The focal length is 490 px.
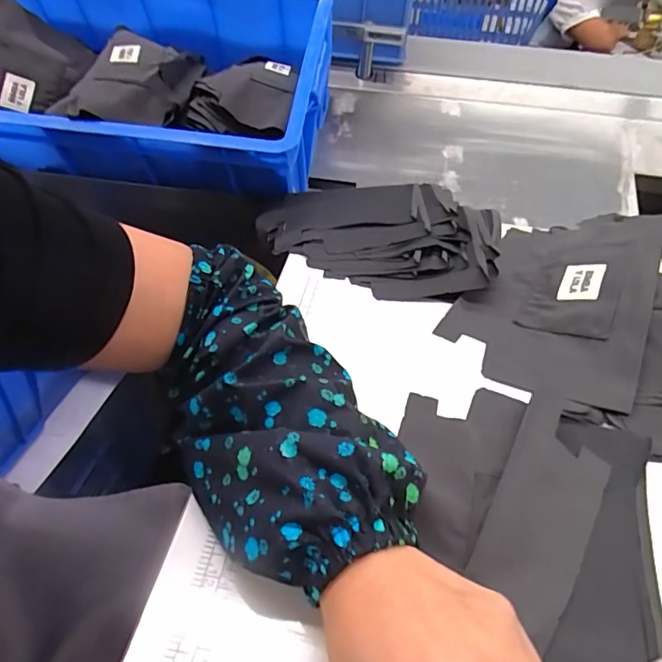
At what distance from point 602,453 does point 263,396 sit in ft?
0.815

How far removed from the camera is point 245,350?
314 millimetres

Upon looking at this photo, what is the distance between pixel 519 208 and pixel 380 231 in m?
0.348

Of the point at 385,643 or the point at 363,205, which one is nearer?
the point at 385,643

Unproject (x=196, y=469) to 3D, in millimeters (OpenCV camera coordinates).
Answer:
(-83, 85, 301)

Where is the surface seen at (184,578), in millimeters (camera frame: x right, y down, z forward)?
(-83, 141, 278)

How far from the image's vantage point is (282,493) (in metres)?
0.257

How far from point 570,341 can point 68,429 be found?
0.718 metres

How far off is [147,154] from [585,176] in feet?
2.166

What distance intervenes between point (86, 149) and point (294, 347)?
47.2 centimetres

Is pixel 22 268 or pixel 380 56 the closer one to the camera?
pixel 22 268

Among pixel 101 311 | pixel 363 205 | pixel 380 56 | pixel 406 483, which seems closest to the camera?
pixel 406 483

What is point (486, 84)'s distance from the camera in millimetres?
867

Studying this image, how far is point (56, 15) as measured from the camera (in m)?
0.781

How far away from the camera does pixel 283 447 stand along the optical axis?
0.868ft

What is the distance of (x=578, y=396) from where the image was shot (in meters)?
0.387

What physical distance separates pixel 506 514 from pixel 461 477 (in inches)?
1.41

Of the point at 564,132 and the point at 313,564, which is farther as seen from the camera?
the point at 564,132

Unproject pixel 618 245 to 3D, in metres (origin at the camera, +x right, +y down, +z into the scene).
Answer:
(0.297, -0.088, 0.504)

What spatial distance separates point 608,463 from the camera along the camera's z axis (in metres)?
0.347

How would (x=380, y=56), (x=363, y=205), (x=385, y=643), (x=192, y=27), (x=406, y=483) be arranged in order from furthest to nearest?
(x=380, y=56) > (x=192, y=27) > (x=363, y=205) > (x=406, y=483) > (x=385, y=643)

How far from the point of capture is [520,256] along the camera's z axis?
553 mm

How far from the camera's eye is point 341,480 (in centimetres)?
25.8
